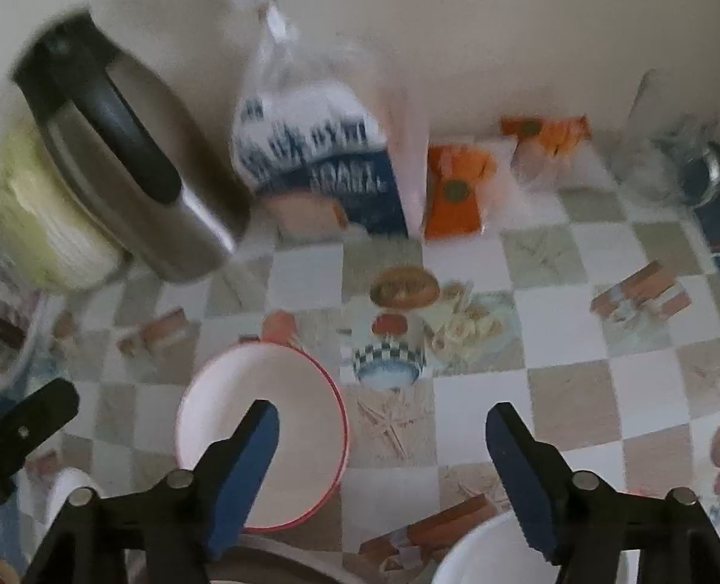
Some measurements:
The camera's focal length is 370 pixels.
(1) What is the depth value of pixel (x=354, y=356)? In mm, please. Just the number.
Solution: 271
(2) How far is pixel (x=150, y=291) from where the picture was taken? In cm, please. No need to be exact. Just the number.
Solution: 36
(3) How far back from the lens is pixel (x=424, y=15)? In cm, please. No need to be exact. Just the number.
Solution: 24
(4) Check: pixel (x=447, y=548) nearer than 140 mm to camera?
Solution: No.
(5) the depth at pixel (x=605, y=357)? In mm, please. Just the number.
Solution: 226
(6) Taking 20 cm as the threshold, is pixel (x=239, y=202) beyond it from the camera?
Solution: Yes.
